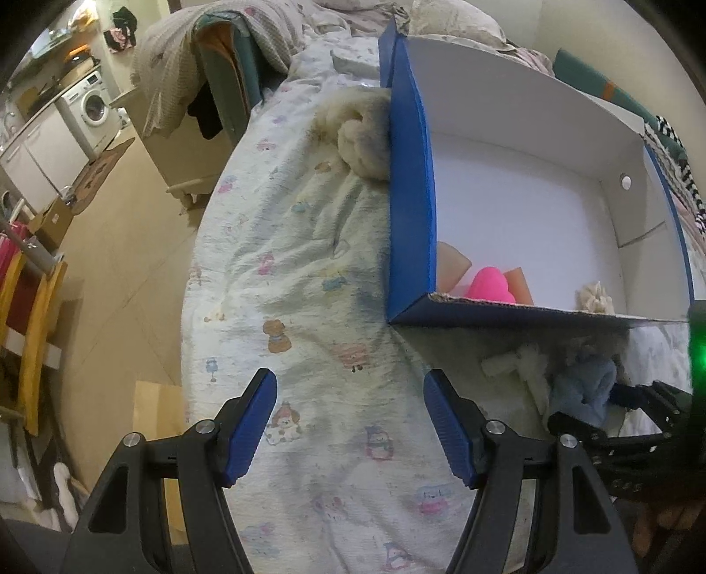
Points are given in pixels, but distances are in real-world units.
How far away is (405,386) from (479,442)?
0.122 meters

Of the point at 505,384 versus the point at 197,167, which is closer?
the point at 505,384

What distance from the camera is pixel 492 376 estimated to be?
191mm

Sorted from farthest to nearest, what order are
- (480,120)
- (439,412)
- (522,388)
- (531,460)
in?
(480,120) → (522,388) → (439,412) → (531,460)

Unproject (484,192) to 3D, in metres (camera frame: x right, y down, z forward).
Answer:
(0.139, -0.112, 0.241)

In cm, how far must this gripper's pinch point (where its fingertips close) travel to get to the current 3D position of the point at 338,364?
6.7

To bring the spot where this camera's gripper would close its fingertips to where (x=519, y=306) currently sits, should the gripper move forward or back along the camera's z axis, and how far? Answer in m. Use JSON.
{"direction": "back", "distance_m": 0.030}

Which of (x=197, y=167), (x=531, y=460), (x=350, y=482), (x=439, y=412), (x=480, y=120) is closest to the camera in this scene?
(x=531, y=460)

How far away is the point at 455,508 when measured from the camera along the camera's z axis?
0.142 m

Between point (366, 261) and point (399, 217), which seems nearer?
point (399, 217)

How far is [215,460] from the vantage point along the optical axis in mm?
62

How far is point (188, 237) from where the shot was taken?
0.869m

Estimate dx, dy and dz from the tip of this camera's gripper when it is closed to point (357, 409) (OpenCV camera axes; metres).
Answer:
(0.005, 0.042, 0.051)

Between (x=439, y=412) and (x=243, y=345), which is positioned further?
(x=243, y=345)

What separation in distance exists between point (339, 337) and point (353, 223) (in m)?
0.112

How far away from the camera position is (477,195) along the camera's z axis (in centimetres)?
24.1

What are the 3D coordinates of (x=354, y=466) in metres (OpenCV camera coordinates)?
(0.003, 0.115, 0.165)

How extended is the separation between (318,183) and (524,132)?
0.249 meters

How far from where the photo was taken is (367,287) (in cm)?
21.7

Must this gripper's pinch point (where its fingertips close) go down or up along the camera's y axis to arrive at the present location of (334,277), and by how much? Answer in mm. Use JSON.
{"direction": "up", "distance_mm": 53}

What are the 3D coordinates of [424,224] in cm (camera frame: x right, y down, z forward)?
(3.3, -3.4, 11.6)

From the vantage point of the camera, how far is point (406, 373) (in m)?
0.189

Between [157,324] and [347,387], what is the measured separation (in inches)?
33.81

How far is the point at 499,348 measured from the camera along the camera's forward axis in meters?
0.200

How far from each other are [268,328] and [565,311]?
0.197m

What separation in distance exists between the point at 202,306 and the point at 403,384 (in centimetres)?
18.4

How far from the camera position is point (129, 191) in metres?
1.052
